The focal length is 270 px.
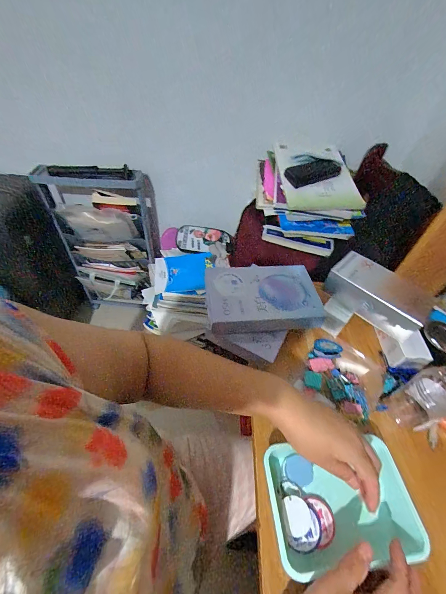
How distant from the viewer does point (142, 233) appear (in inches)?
41.72

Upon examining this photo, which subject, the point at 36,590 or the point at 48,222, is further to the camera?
the point at 48,222

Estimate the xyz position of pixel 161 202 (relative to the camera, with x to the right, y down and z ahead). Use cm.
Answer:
(-30.6, -46.9, 134.6)

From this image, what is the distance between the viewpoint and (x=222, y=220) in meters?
1.48

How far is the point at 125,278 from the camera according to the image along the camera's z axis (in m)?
1.12

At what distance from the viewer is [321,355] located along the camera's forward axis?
0.48m

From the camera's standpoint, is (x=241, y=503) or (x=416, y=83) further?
(x=416, y=83)

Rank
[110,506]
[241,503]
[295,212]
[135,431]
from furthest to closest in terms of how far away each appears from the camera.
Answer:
[295,212]
[241,503]
[135,431]
[110,506]

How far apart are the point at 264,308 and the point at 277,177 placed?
0.47m

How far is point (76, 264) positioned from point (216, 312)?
833mm

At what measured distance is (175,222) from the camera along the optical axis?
1.47m

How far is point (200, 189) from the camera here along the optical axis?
4.241 ft

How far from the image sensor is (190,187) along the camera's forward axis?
4.114 ft

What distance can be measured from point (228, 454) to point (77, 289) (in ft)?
2.96

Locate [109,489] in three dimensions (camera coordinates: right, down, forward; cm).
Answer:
(-10.2, 17.3, 24.3)

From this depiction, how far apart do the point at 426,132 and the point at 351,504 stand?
112.6 cm

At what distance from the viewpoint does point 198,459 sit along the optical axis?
522 millimetres

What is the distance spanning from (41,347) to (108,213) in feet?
2.65

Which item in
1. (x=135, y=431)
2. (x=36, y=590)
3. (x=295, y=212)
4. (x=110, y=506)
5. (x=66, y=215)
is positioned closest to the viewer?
(x=36, y=590)

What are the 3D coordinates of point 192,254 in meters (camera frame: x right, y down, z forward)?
(-0.119, -0.169, 1.065)

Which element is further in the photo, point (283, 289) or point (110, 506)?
point (283, 289)

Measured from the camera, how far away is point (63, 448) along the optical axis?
0.721ft

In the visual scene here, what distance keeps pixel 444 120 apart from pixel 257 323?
989 millimetres
